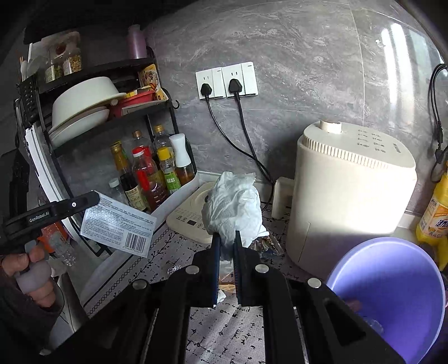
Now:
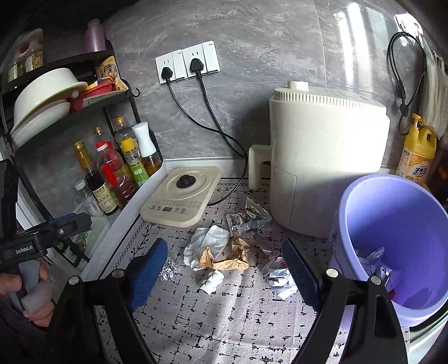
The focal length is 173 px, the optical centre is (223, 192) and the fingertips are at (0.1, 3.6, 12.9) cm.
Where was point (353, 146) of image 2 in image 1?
[371, 206]
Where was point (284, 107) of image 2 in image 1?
[309, 156]
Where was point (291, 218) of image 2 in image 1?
[300, 257]
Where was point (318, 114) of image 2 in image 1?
[341, 169]
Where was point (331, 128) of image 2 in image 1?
[352, 184]
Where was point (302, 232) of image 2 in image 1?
[308, 271]
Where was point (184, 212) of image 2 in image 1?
[205, 229]
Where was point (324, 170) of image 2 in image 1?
[337, 224]
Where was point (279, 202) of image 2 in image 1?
[292, 241]
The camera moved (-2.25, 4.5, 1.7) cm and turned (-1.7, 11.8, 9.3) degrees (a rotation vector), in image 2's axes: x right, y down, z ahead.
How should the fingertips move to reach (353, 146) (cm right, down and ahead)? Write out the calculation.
Match in image 1: (371, 206)
Lens distortion: too large to triangulate
Depth by eye ≈ 17.0 cm
Right of the camera ≈ 16.7 cm
Down from the camera ≈ -5.8 cm
Offset = (right, down, depth) - fingertips = (16.7, -5.8, 17.0) - (0.1, 3.6, 12.9) = (16.6, -9.4, 4.1) cm
Between the fingers? no
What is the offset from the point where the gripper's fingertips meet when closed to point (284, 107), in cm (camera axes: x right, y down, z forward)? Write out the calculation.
Match in image 1: (309, 156)
Lens distortion: too large to triangulate
Depth by eye ≈ 19.6 cm
Right of the camera ≈ 7.9 cm
Down from the camera ≈ -11.1 cm
Offset = (right, down, depth) - fingertips = (7.9, -11.1, 19.6) - (0.1, 3.6, 12.9) = (7.8, -14.7, 6.7) cm
Between the fingers? no
